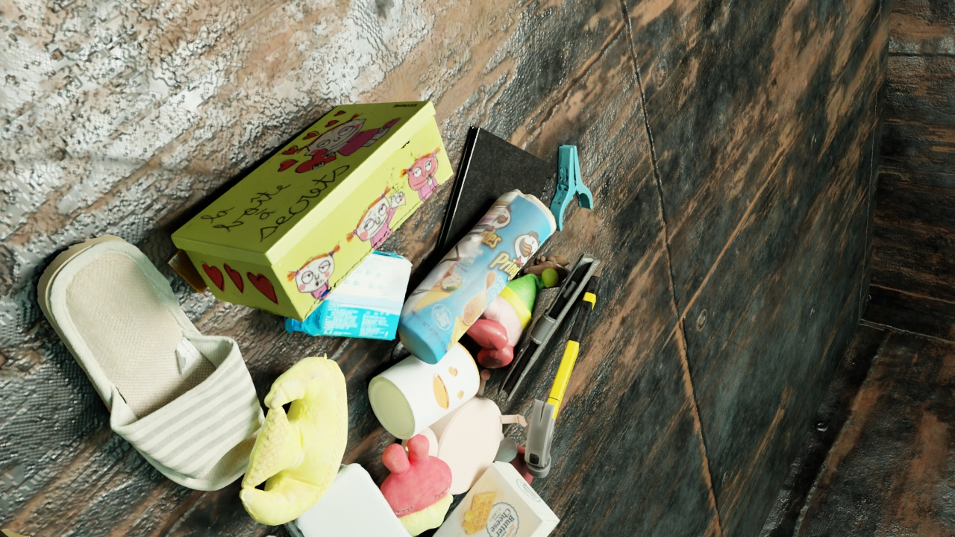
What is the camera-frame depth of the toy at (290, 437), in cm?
68.0
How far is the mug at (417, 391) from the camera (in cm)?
80.0
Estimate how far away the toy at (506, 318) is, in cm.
86.8
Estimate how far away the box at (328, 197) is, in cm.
58.7
